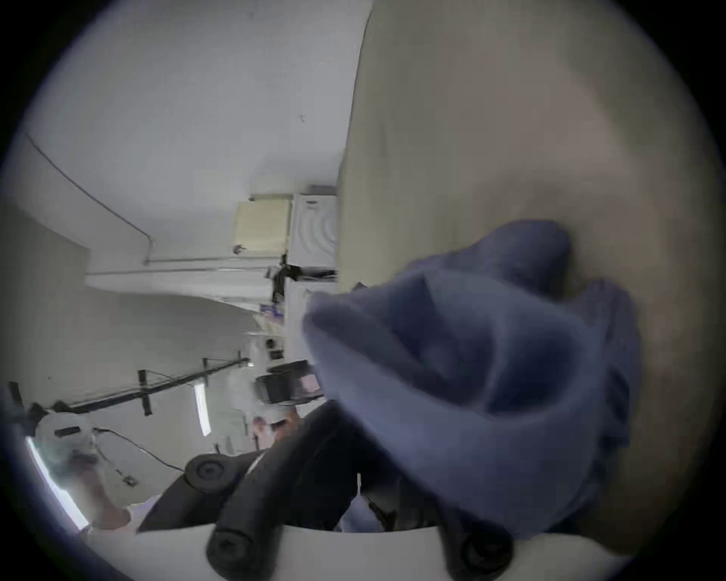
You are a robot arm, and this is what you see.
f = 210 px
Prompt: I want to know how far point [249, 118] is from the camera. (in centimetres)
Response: 78.0 centimetres

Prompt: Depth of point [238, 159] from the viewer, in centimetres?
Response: 106.5 centimetres

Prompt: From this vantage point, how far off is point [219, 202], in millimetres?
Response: 1460 millimetres

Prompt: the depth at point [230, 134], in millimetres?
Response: 846 millimetres

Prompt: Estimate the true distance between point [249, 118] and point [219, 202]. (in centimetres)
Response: 93.6 centimetres

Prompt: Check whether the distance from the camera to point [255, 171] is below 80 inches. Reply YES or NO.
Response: YES

